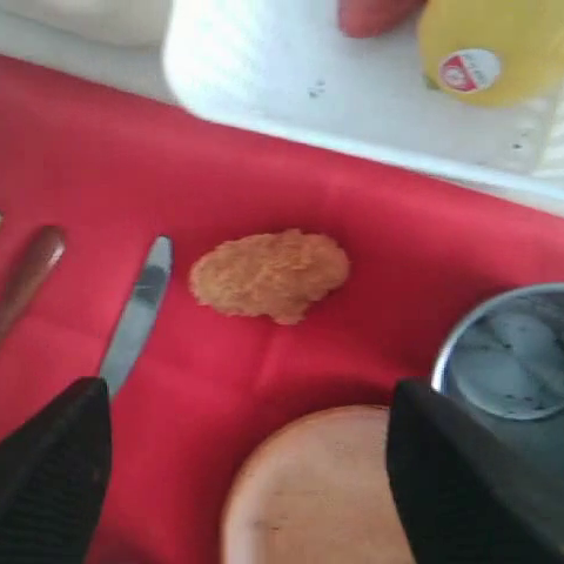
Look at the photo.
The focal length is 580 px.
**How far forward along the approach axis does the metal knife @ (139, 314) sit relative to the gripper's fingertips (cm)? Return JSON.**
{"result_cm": 16.4}

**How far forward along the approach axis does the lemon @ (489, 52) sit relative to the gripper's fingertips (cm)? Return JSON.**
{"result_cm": 11.1}

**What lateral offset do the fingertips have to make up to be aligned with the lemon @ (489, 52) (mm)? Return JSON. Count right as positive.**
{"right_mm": 83}

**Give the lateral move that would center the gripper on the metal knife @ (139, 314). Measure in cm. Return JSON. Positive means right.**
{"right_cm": -5.5}

